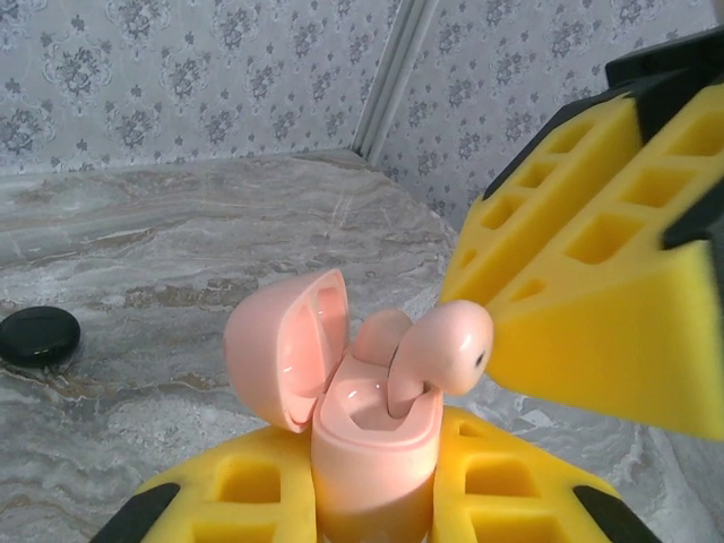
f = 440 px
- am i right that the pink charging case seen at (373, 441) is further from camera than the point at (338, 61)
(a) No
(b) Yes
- a
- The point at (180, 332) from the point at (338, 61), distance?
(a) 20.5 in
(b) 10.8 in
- a
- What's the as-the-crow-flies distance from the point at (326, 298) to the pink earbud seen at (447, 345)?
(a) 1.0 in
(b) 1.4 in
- a
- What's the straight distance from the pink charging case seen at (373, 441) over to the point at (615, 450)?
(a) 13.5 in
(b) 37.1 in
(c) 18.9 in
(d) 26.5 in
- c
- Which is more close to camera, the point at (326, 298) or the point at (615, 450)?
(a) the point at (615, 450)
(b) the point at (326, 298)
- b
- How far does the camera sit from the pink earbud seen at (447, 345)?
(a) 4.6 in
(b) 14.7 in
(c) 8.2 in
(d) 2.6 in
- d
